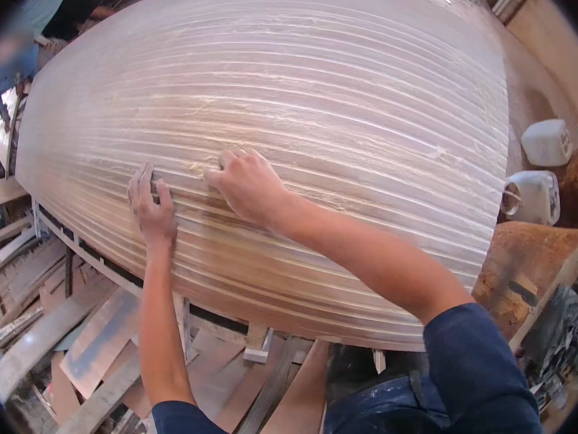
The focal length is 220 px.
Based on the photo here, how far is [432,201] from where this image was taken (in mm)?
298

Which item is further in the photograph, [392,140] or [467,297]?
[392,140]

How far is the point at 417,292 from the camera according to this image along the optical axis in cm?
21.0

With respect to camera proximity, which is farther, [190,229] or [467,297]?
[190,229]

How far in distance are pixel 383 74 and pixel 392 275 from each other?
29.8 cm

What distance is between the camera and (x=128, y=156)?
14.23 inches

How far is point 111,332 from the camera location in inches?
39.13

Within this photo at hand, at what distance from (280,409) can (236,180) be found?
37.43 inches

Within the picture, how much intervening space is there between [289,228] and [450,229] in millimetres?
271

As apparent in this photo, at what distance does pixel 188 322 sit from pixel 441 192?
595mm

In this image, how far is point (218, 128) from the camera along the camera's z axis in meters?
0.328

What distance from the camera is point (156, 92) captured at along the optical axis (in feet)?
1.094

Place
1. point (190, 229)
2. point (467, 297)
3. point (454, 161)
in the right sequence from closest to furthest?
point (467, 297), point (454, 161), point (190, 229)

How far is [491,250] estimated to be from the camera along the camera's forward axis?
0.634 meters

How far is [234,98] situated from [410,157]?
0.293 metres

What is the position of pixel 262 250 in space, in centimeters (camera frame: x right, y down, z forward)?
(-4.2, 5.4, 35.3)

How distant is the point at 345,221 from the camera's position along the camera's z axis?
24.6 cm

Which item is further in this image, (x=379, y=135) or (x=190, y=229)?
(x=190, y=229)

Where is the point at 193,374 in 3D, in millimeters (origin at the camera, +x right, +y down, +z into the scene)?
(-566, 925, 978)

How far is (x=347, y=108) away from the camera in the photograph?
0.299 metres

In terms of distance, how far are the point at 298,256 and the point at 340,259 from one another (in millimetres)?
111

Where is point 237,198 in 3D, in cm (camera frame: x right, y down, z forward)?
(-6.4, -2.3, 26.9)

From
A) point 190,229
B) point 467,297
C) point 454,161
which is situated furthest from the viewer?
point 190,229
